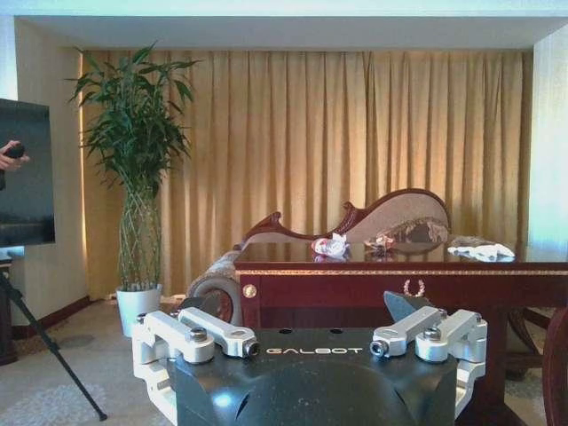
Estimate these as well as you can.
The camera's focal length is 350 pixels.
Say the depth of pixel (62, 256).
Answer: 2.93 m
What's the distance to pixel (327, 102) from the camera position?
Answer: 3.24 m
Need depth of pixel (175, 193) from the camera.
Answer: 3.27 m
please estimate depth for pixel (546, 209)
Answer: 2.68 m
Which one is closer to the lens, pixel (418, 58) or pixel (534, 171), in this image?
Answer: pixel (534, 171)
depth from camera for pixel (351, 191)
Answer: 3.26 m
what's the real distance pixel (62, 256) to pixel (351, 191)
Answer: 2.58 m
